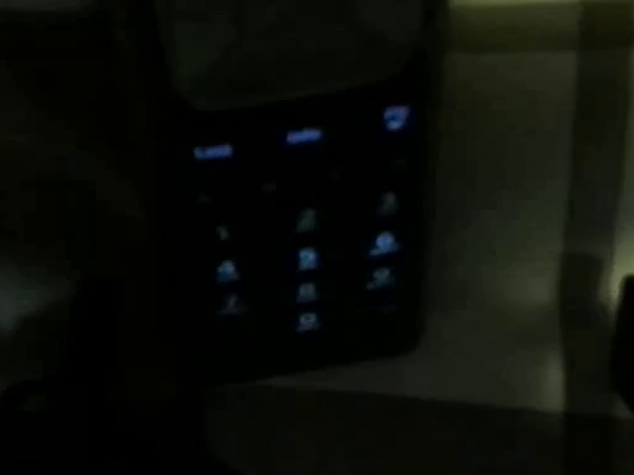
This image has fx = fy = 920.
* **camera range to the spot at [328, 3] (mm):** 116
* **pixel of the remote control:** [291, 16]
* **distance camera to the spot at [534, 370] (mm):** 176
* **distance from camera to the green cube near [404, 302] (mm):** not in the image
